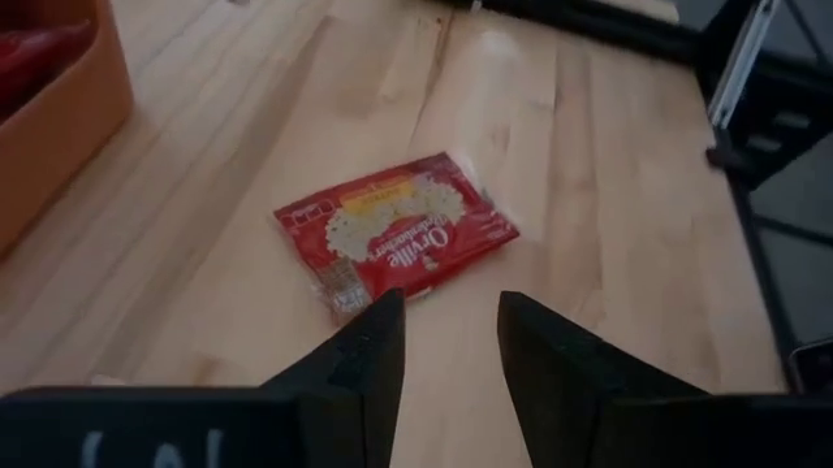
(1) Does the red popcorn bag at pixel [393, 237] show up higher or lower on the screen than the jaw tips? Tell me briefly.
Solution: In the image, the red popcorn bag at pixel [393, 237] appears higher than the jaw tips.
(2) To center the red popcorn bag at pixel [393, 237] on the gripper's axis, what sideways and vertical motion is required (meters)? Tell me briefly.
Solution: Shift 0.030m left and 0.052m down.
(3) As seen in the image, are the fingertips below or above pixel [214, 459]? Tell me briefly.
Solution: In the image, the fingertips are above pixel [214, 459].
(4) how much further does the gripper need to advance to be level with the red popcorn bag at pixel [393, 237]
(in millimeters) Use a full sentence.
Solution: In the gripper's forward direction, the gap from the tips to the red popcorn bag at pixel [393, 237] measures 203mm.
